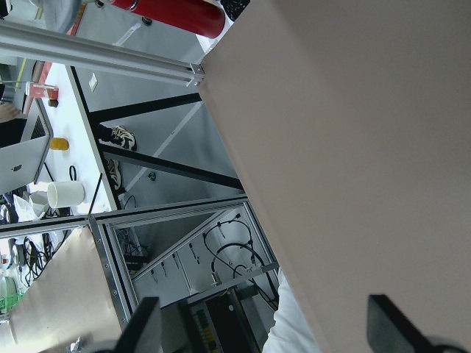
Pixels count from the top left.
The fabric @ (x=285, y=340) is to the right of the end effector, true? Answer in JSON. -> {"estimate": true}
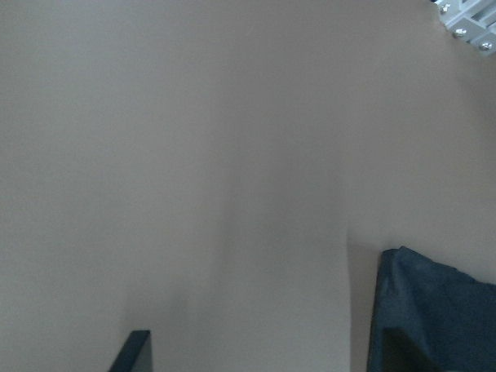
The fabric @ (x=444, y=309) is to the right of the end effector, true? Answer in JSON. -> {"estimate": true}
